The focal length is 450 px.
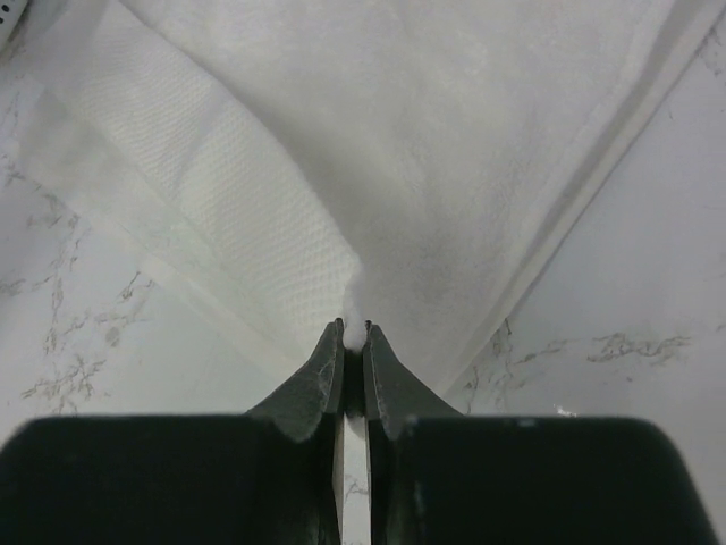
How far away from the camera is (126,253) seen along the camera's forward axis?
30.5 cm

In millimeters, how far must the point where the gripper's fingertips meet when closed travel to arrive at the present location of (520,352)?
99

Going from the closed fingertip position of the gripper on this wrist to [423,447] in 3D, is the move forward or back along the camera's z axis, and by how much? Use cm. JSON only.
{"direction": "back", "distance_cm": 11.6}

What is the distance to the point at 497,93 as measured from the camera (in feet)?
0.755

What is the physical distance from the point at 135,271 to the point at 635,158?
0.302 meters

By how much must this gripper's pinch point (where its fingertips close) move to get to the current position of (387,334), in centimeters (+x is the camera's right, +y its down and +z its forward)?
(1.6, 1.1, 8.3)

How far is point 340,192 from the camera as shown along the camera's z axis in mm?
245

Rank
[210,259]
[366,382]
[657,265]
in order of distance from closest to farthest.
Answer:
[366,382] < [657,265] < [210,259]

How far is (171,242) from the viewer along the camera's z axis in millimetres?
291

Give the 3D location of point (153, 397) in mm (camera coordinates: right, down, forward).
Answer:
(-132, 79, 280)

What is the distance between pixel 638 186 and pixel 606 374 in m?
0.086

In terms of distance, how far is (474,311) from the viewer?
0.717ft

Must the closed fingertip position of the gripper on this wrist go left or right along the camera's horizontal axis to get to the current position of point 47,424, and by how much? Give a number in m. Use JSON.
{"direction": "left", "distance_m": 0.023}

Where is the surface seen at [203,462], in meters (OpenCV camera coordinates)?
(-0.012, 0.014, 0.032)

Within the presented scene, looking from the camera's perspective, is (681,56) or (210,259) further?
(210,259)

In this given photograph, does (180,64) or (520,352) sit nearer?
(520,352)

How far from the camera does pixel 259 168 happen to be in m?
0.243

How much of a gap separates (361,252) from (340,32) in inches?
5.38

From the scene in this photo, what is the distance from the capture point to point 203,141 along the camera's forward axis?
0.881 ft

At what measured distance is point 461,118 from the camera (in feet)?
0.771

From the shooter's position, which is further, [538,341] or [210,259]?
[210,259]

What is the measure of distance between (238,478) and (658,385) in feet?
0.688

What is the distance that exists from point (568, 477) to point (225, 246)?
0.793ft

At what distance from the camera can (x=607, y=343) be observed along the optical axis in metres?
0.197

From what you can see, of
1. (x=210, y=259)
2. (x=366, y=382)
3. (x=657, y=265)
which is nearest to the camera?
(x=366, y=382)

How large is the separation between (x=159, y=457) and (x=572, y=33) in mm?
262

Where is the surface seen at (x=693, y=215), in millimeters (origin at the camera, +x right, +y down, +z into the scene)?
(146, -26, 192)
